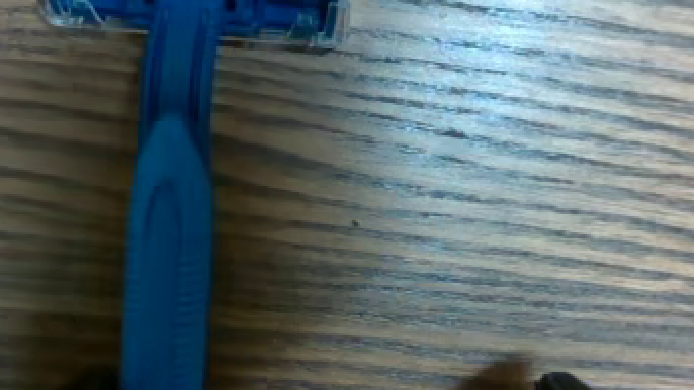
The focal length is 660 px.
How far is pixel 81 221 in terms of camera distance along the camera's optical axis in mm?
97

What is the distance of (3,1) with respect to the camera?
3.68 inches

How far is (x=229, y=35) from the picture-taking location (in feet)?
0.307

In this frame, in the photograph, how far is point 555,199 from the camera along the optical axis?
102 mm

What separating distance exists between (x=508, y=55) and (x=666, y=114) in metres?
0.027

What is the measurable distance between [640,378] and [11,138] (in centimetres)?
10.4

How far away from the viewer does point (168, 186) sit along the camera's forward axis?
0.247 ft

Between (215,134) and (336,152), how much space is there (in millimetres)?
18

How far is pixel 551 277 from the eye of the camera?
0.339 feet

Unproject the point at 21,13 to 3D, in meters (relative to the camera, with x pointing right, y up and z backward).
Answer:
(-0.048, 0.027, -0.094)

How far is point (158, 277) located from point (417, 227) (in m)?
0.041

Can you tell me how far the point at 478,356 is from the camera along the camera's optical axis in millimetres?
104

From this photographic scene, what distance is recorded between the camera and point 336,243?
0.100 m

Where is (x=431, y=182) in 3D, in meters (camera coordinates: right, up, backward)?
(0.013, 0.002, -0.101)

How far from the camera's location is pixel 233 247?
9.9cm

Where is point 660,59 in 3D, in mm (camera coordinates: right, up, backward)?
(49, 21, -102)

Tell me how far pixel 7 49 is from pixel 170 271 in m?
0.046
